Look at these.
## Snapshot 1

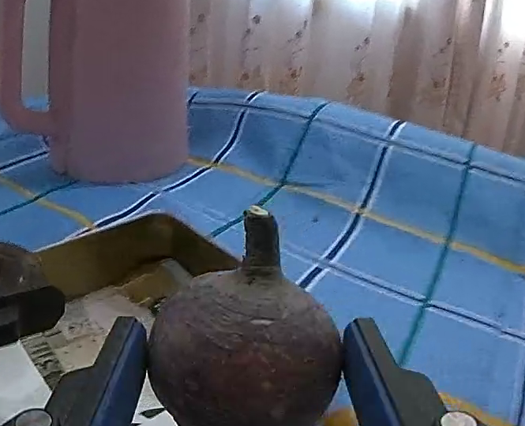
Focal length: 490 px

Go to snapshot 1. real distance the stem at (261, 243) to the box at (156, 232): 18.9 centimetres.
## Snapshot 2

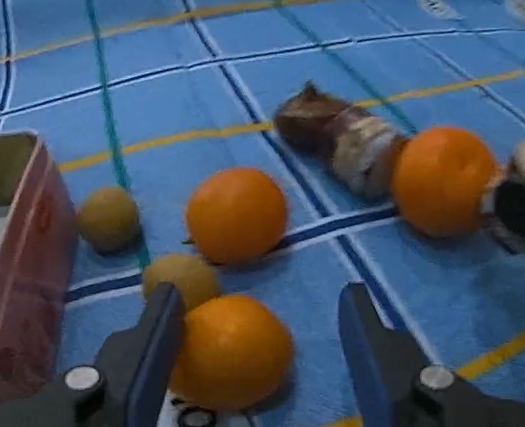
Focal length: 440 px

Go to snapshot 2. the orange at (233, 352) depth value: 11.6 centimetres.
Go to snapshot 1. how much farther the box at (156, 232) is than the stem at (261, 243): 17.7 centimetres.
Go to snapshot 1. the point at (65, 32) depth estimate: 36.7 centimetres.
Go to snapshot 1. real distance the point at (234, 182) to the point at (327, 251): 12.2 centimetres.
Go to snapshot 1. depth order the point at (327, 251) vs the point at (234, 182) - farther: The point at (234, 182).
